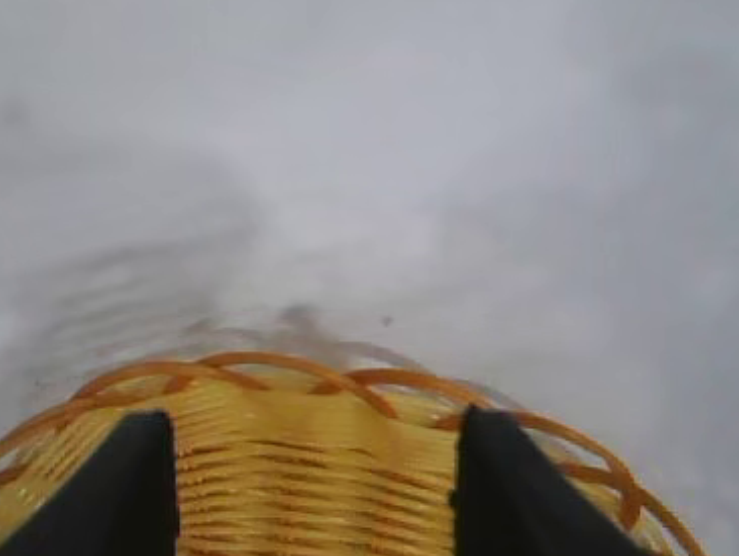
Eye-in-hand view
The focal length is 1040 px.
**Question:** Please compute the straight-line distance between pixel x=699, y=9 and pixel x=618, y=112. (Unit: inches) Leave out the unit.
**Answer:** 1.4

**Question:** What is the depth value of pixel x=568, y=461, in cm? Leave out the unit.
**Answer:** 26.8

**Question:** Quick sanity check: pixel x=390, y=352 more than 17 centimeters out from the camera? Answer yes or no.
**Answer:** yes

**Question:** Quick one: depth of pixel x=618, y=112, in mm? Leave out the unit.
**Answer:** 277

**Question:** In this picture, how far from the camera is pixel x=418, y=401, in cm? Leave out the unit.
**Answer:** 25.8

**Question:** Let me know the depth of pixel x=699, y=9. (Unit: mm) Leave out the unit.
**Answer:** 281

